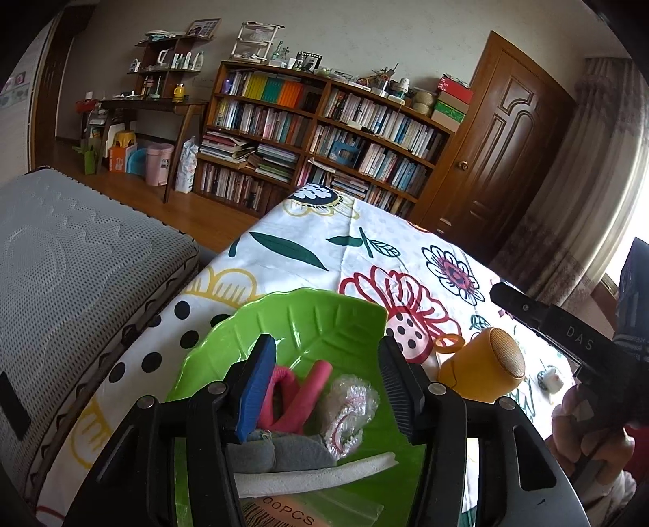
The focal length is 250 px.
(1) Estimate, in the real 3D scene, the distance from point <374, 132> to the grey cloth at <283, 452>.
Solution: 1611mm
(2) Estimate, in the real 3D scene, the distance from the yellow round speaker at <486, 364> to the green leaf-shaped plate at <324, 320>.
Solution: 156mm
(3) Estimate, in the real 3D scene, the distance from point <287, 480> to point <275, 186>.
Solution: 1734mm
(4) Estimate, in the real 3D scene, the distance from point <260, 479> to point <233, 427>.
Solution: 64mm
